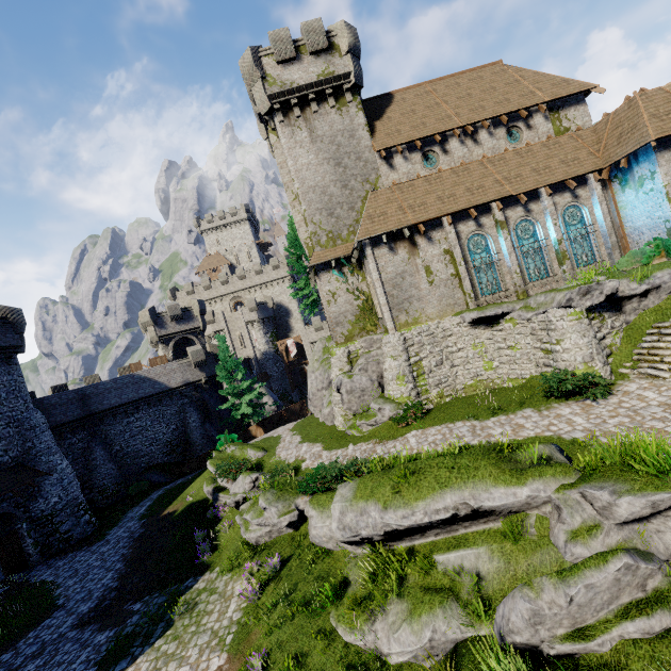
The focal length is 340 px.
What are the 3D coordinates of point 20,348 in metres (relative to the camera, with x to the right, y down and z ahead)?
(-22.91, 0.96, 24.75)

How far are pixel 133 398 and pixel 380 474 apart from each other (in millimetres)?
29809

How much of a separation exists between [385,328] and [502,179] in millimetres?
11320

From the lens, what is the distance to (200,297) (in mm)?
57753

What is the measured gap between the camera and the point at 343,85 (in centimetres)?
2246

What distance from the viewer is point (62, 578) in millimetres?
18922

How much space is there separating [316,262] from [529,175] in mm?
13824

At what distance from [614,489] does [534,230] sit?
17.4 m

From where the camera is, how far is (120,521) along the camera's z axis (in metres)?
24.8

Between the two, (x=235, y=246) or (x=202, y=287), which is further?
(x=235, y=246)

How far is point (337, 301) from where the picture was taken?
23.0 meters

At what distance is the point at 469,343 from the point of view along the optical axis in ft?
62.7

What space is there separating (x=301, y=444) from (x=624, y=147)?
24875 mm

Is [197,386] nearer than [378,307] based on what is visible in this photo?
No

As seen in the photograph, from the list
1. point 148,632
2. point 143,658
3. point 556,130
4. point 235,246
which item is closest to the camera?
point 143,658

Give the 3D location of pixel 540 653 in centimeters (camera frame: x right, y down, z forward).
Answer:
(365, 566, 610)

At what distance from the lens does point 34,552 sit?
856 inches

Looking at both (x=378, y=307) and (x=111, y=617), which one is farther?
(x=378, y=307)

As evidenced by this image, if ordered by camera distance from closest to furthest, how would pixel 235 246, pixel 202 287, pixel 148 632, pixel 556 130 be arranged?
pixel 148 632 < pixel 556 130 < pixel 202 287 < pixel 235 246

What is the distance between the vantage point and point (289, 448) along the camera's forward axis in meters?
21.8

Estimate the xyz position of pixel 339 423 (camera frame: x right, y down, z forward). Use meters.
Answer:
(0.24, 5.61, 21.82)

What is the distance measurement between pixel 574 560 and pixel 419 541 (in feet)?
14.1

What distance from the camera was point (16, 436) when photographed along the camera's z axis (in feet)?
75.3
